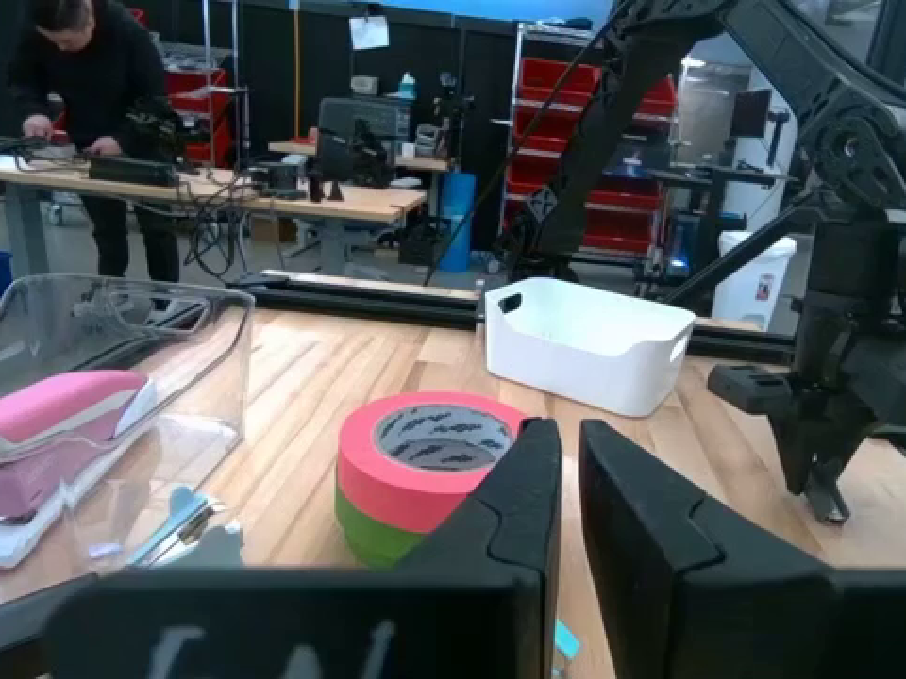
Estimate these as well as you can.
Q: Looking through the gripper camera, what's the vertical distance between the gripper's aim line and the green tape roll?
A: down: 0.153 metres
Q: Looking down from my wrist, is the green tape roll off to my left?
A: yep
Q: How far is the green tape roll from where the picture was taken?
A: around 0.321 metres
